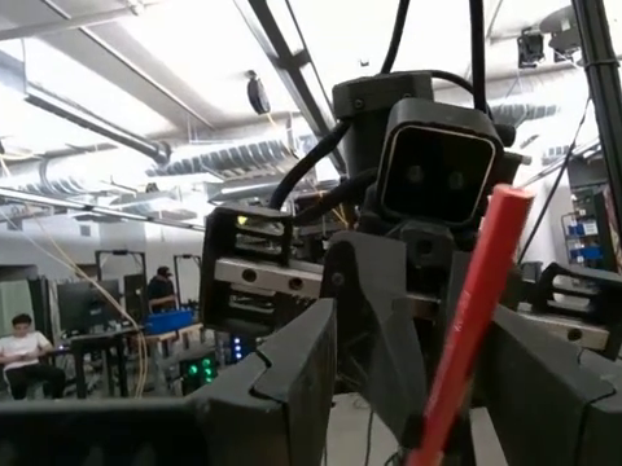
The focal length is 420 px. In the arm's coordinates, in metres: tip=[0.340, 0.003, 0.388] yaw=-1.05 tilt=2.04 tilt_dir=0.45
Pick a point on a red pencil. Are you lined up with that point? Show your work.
Red pencil: pixel (504, 220)
Where the gripper would land, going straight down: (414, 395)
Error right in the image ≈ 0.019 m
Error up in the image ≈ -0.034 m (measured parallel to the ground, though from here the point appears above the landing spot)
Image right, in the arm's axes = (cos(yaw), sin(yaw)) = (cos(-1.05), sin(-1.05)) = (0.498, -0.867)
Image up, in the arm's axes = (-sin(yaw), cos(yaw)) = (0.867, 0.498)
Move = error right × image right + error up × image up = 0.019 × (0.498, -0.867) + (-0.034) × (0.867, 0.498) = (-0.020, -0.033) m
New position = tip + move = (0.340, 0.003) + (-0.020, -0.033) = (0.320, -0.030) m
Distance to move = √((-0.020)² + (-0.033)²) = 0.039 m
Lined up (within 0.02 m)? 0.039 ≥ 0.02, so no
